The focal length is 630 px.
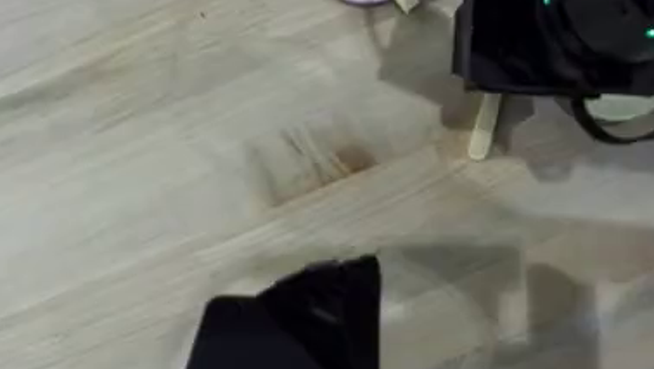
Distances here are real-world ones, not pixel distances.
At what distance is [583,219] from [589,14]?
20.1 cm

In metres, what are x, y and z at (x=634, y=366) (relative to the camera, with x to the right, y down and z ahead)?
(0.201, 0.119, 0.390)

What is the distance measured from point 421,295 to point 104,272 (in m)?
0.207

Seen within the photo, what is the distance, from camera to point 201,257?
41.9cm

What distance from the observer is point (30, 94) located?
0.444 metres

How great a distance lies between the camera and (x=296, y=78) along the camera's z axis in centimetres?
43.7

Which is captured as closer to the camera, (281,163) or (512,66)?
(512,66)

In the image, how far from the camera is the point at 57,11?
45.3 centimetres

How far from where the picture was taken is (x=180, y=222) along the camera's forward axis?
16.69 inches

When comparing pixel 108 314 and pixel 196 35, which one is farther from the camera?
pixel 196 35

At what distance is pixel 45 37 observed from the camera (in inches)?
17.74

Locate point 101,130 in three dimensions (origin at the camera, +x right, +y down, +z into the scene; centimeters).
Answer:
(-14.9, -3.5, 43.7)

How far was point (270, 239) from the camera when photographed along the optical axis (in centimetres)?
41.8

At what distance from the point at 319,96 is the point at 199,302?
0.518 feet

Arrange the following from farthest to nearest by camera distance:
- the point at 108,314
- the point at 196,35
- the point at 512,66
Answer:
1. the point at 196,35
2. the point at 108,314
3. the point at 512,66

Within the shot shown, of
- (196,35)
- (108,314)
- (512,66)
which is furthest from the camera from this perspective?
(196,35)

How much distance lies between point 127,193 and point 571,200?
0.971 feet

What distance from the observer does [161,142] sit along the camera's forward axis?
1.424 ft

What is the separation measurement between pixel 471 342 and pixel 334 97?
18.7 centimetres

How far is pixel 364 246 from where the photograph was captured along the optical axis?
1.359 feet

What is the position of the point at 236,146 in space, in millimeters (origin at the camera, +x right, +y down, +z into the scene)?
(-60, -25, 431)

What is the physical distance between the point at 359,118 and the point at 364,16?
0.072m

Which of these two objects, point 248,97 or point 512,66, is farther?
point 248,97
